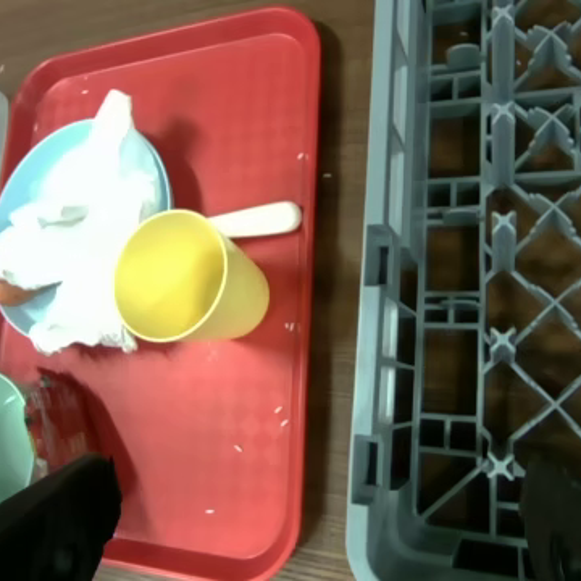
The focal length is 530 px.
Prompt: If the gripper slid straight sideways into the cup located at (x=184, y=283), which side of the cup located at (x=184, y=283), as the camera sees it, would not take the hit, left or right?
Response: left

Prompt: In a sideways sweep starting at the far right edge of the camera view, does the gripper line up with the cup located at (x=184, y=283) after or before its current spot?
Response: after

